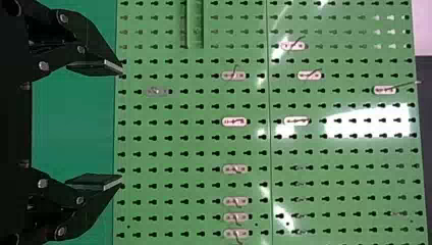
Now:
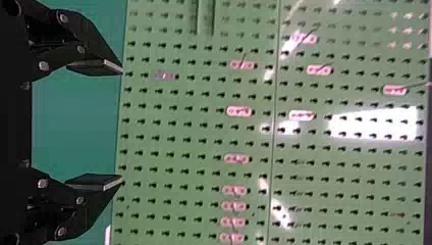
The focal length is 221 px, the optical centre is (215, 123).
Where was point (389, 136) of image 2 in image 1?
[384, 135]
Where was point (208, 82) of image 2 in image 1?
[201, 94]
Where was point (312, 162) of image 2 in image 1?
[311, 167]
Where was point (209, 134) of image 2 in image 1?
[206, 146]
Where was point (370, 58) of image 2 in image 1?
[358, 61]
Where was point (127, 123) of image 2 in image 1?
[123, 140]
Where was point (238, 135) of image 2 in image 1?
[235, 145]
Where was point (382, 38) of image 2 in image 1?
[368, 40]
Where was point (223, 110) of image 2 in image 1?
[219, 121]
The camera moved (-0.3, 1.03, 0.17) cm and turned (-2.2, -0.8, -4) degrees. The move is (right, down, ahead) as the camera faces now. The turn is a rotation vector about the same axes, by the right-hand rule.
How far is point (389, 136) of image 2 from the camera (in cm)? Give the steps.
Match in image 1: (384, 135)
Lens distortion: small
Corrected for the turn = (384, 135) rotated by (2.2, 0.8, 4) degrees = (388, 139)
Parallax in y = 139 − 136 = 3 px, too small to triangulate
Depth ≈ 73.3 cm
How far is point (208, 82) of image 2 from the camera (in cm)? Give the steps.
Match in image 1: (201, 94)
Lens distortion: small
Corrected for the turn = (201, 94) rotated by (2.2, 0.8, 4) degrees = (206, 85)
Parallax in y = 85 − 82 = 3 px, too small to triangulate
Depth ≈ 72.2 cm
